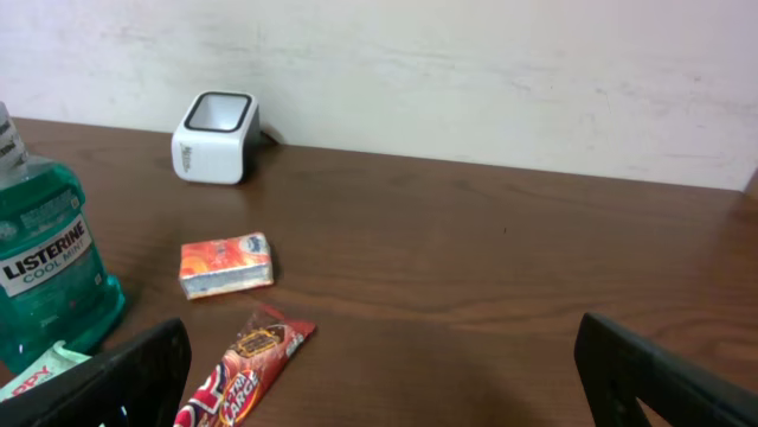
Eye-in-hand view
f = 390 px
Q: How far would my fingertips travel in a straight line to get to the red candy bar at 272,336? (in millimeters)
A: 197
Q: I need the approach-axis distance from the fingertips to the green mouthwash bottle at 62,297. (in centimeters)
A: 12.2
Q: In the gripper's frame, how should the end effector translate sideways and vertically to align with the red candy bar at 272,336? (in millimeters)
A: left: 73; down: 121
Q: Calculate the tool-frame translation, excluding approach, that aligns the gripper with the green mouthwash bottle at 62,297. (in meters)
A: left: 0.198; down: 0.077
